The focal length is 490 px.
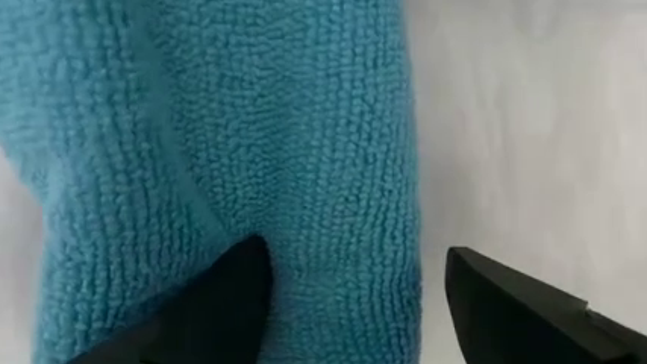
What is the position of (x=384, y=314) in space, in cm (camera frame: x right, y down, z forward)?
(1.3, 2.9, 10.7)

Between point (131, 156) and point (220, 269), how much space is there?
29 millimetres

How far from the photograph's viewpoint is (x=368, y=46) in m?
0.11

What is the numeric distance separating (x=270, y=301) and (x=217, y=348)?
0.104 ft

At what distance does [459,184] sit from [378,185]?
34mm

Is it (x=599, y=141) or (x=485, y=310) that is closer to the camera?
(x=485, y=310)

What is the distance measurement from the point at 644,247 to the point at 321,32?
115 millimetres

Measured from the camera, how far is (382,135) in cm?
10.8

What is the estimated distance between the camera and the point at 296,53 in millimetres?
107

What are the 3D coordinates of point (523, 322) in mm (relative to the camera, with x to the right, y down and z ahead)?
(31, 22, 76)

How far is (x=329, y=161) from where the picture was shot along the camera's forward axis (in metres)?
0.11

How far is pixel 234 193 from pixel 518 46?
0.08 meters

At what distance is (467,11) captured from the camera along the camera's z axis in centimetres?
12.3

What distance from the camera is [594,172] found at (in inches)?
5.47

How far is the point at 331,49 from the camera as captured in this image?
106 mm

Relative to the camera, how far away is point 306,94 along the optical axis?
10.7cm

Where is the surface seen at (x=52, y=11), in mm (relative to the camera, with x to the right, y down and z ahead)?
(-48, -30, 86)

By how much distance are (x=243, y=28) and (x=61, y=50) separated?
3.7 centimetres

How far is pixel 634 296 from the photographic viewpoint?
147 mm

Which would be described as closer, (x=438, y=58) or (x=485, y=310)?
(x=485, y=310)

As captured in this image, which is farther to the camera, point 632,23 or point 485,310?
point 632,23
